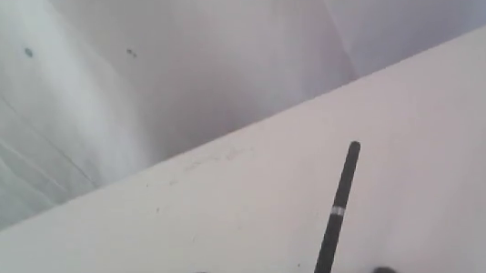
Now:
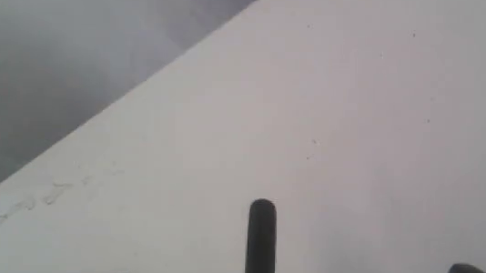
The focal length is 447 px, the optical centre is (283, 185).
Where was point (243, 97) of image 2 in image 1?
[344, 119]
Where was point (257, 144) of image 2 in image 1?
[347, 140]
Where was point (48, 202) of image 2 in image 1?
[228, 157]
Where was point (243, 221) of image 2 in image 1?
[334, 171]
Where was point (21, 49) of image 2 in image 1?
[223, 83]
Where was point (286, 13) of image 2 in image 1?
[375, 85]
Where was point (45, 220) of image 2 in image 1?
[225, 165]
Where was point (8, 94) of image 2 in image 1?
[205, 106]
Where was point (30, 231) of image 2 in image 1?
[215, 170]
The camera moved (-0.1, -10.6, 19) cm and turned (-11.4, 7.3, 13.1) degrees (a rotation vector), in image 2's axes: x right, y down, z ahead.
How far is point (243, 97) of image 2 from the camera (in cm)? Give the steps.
Same point in image 1: (344, 119)
Lens distortion: small
Without the rotation = (344, 119) rotated by (11.4, -7.3, -13.1) degrees = (261, 19)
Shift in y = 19 - 97 = -78 px
Pixels from centre = 19 - 185 = -166 px
Depth = (focal length × move down - pixels from centre × move ahead) / shift = (447 × (-10.6) - (-166) × 19) / (-78) = (-4738.2 - (-3154)) / (-78) = -1584.2 / (-78) = 20.3 cm
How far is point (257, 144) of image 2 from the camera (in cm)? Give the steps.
Same point in image 1: (347, 140)
Lens distortion: small
Without the rotation = (347, 140) rotated by (11.4, -7.3, -13.1) degrees = (269, 41)
Shift in y = 41 - 144 = -103 px
Pixels from centre = 41 - 185 = -144 px
Depth = (focal length × move down - pixels from centre × move ahead) / shift = (447 × (-10.6) - (-144) × 19) / (-103) = (-4738.2 - (-2736)) / (-103) = -2002.2 / (-103) = 19.4 cm
